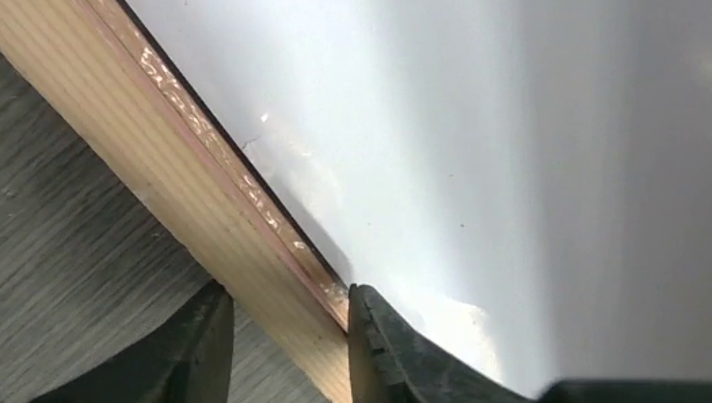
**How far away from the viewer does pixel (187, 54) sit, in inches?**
Its depth is about 4.8 inches.

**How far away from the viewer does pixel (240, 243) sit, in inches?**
Its depth is about 4.9 inches.

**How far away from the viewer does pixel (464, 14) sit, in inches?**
Its depth is about 5.6 inches.

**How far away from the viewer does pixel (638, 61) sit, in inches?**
Its depth is about 6.6 inches.

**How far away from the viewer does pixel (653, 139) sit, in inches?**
Its depth is about 7.1 inches.

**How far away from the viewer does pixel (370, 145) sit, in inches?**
Its depth is about 5.8 inches.

